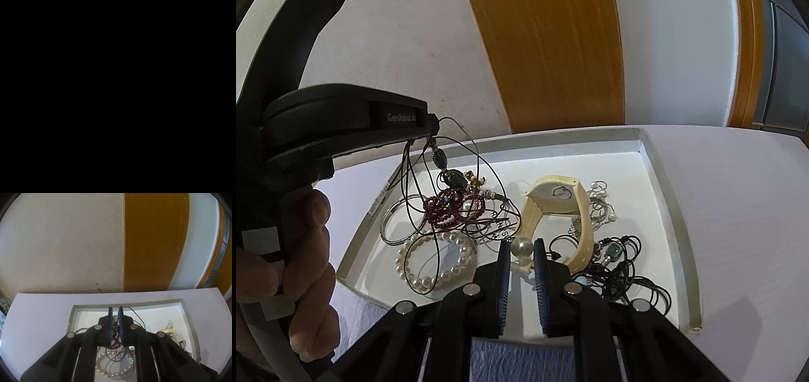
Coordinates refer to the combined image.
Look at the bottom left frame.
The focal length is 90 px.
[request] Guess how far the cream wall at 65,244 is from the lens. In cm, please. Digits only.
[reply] 18.1
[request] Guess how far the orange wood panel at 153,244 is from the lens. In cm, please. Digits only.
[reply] 17.4
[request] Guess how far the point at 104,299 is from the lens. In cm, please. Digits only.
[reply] 25.4
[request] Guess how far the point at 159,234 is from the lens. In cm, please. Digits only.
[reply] 15.5
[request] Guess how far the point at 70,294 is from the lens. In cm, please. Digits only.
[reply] 26.8
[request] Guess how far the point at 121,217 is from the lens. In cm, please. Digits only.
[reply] 14.4
